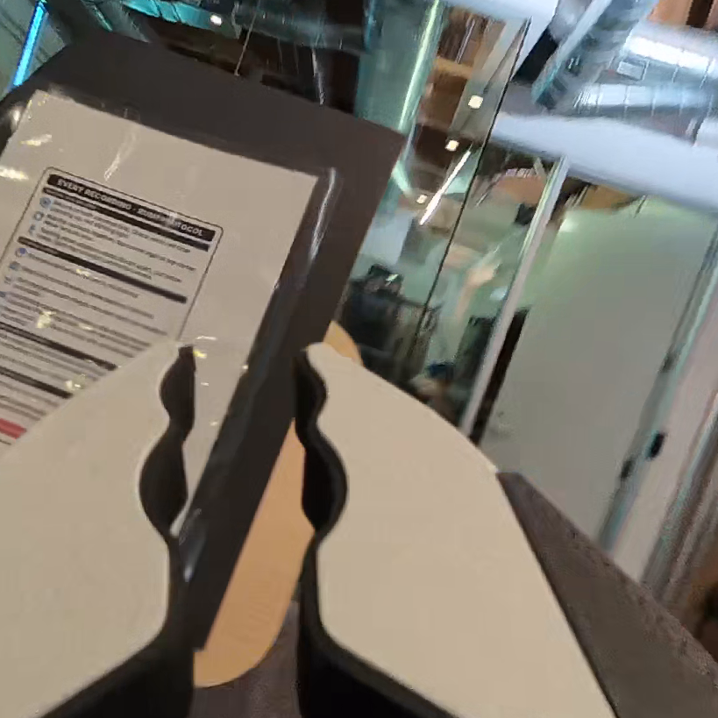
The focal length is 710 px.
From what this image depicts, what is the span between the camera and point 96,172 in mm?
452

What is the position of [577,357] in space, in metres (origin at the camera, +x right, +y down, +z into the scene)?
(1.256, 0.003, 4.488)

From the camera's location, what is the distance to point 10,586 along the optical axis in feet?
0.235

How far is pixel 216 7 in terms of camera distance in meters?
4.280

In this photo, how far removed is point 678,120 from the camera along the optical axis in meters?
3.993

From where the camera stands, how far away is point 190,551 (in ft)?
1.287

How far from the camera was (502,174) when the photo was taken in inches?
180.20

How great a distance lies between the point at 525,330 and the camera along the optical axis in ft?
15.567

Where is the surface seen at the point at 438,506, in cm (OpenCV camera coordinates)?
(0.9, 1.9, 9.1)

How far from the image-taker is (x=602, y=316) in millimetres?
4440

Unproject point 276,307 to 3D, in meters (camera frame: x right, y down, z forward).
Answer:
(-0.055, -0.032, 0.441)

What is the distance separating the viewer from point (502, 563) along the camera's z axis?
0.083 meters
